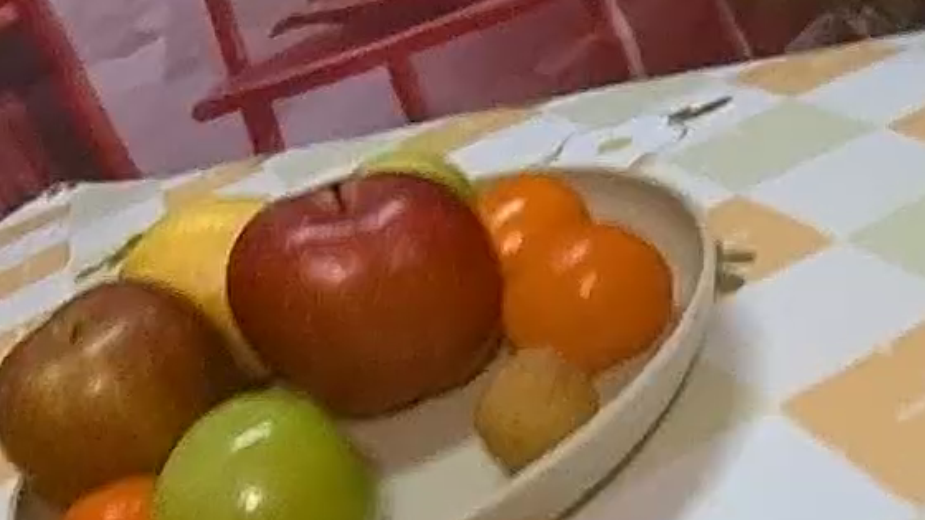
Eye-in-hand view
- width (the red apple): 0.065 m.
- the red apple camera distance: 0.292 m.
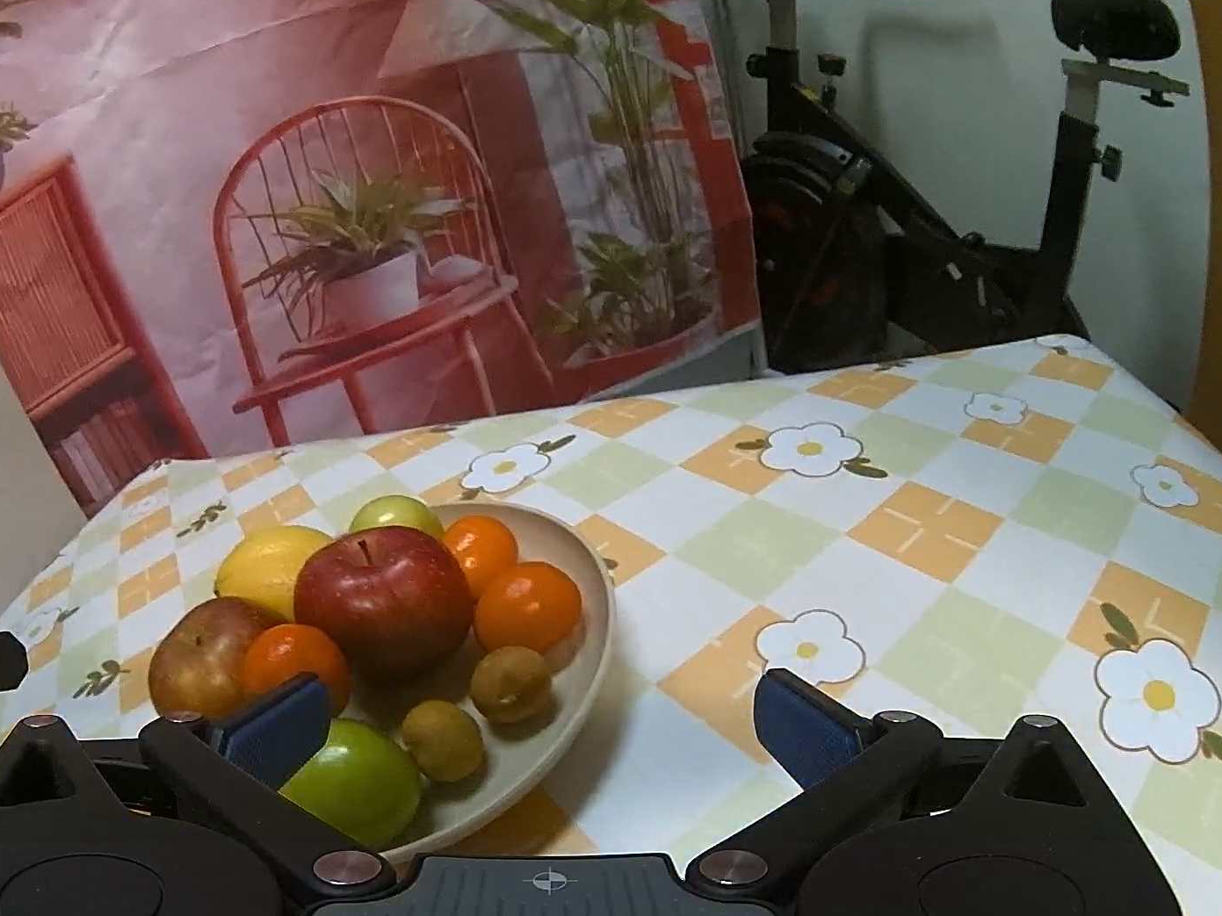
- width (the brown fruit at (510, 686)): 0.028 m.
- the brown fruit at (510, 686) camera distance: 0.219 m.
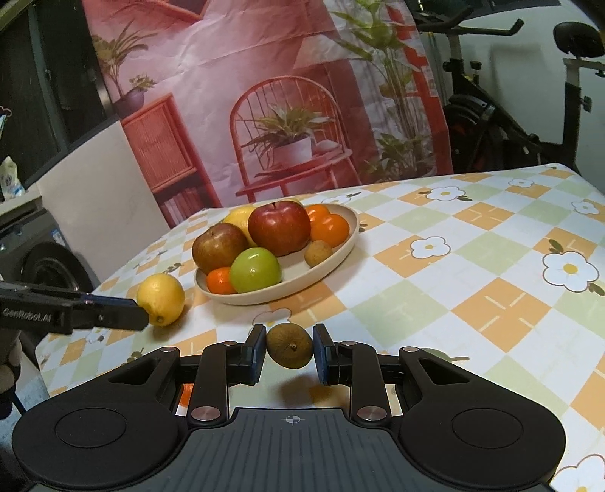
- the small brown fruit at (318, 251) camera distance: 0.267 m.
